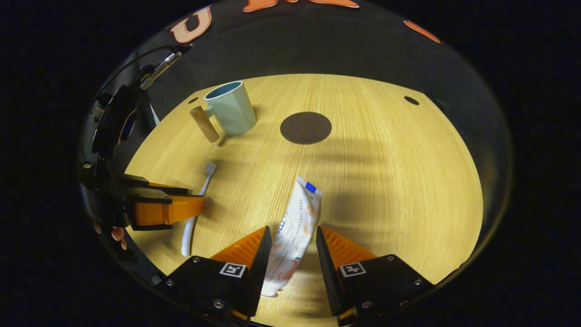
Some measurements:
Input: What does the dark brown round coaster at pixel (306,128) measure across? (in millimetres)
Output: 98 mm
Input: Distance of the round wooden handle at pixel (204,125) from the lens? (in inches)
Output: 8.2 in
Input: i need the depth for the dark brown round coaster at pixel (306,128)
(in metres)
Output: 0.260 m
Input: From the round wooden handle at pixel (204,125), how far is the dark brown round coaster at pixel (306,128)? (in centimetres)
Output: 18.5 cm
